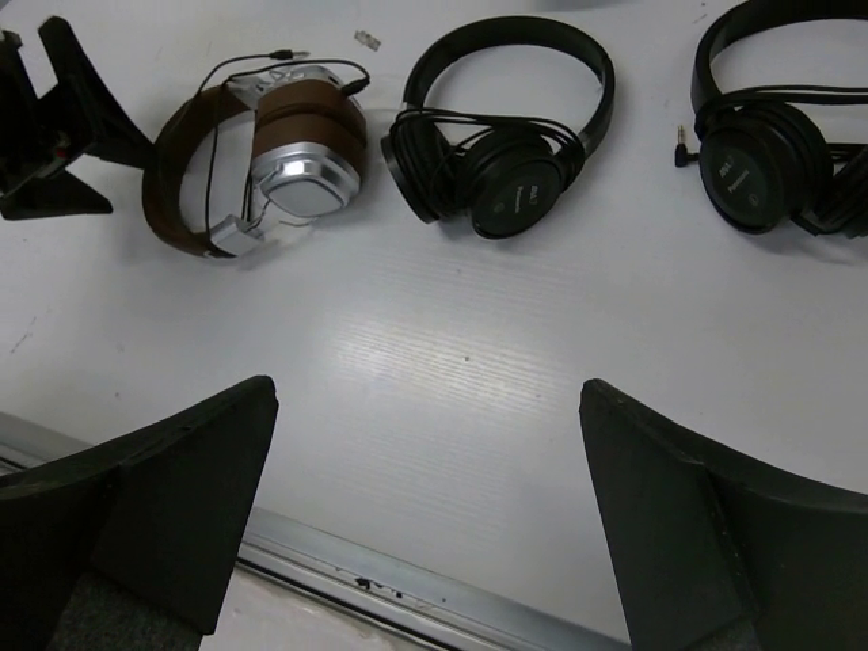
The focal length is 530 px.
Query: What's the sideways correction so the jaws line up with the headphones @ (505, 175) in centimeters?
Result: right: 3.9
Query: find the forward offset of the headphones @ (505, 175) from the fingertips along the gripper's pointing direction
Answer in centimeters. Leave out the unit.
Result: 18.2
